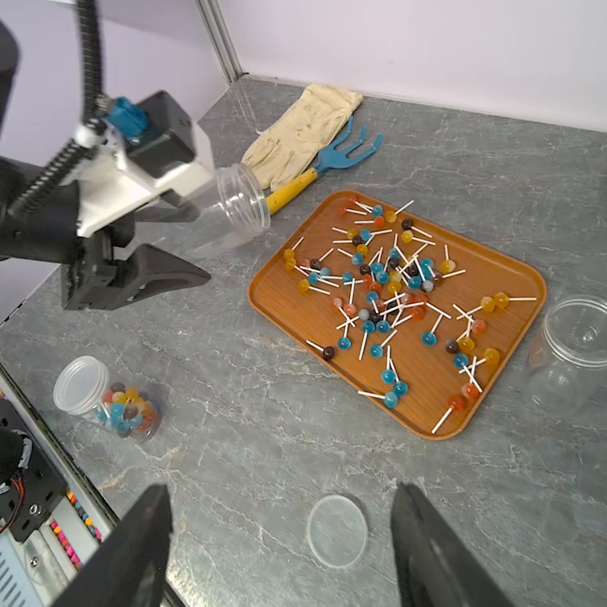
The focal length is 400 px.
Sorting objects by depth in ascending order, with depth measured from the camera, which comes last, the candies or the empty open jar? the candies
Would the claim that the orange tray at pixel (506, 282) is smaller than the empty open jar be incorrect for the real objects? yes
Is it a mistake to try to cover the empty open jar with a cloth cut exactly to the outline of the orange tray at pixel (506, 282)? no
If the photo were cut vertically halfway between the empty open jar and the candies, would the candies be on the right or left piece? left
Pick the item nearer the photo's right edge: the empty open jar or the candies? the empty open jar
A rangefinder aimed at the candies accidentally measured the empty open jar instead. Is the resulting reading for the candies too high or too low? too low
